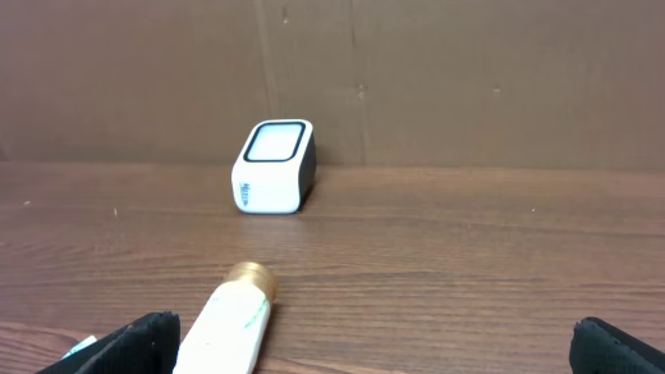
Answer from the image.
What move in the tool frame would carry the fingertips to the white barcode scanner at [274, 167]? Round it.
Shift 13 centimeters left, 13 centimeters down and 41 centimeters forward.
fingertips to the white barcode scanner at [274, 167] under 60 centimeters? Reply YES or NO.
YES
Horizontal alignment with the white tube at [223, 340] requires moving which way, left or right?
The white tube at [223, 340]? left.
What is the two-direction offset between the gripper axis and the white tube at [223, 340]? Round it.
To center the white tube at [223, 340] on the tool axis, the gripper moves 11 centimeters left and 16 centimeters down.
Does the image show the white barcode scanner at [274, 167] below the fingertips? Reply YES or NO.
NO.
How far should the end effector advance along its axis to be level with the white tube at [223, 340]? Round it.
15 centimeters from the fingertips.
